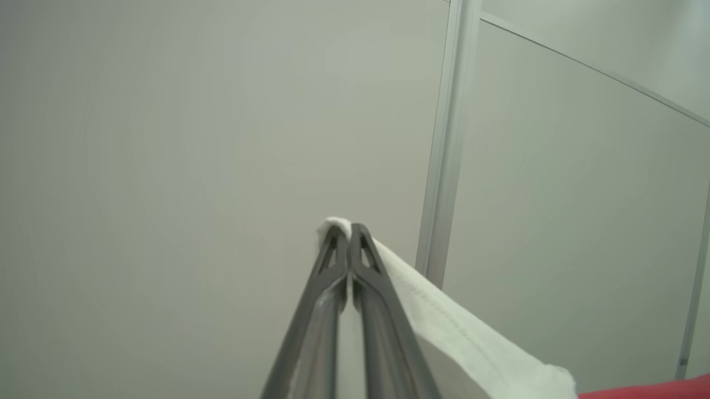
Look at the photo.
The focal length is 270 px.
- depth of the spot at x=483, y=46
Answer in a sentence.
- That's 0.499 meters.
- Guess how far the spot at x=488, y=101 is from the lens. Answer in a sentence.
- I'd estimate 0.513 meters.
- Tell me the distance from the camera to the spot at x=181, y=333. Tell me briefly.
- About 0.358 meters.
